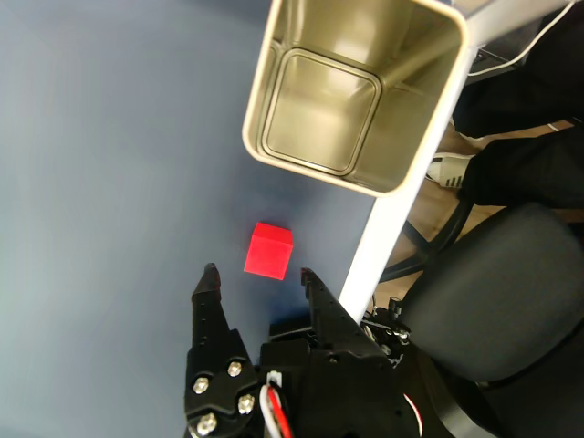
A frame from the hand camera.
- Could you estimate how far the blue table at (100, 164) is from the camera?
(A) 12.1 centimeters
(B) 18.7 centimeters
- (B)
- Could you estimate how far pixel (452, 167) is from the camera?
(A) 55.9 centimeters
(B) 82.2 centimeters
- (B)
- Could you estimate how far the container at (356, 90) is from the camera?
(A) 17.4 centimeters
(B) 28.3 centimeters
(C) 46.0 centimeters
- (A)
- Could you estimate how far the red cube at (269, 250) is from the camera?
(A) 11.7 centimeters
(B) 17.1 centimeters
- (B)
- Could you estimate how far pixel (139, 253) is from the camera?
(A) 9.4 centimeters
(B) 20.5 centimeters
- (B)
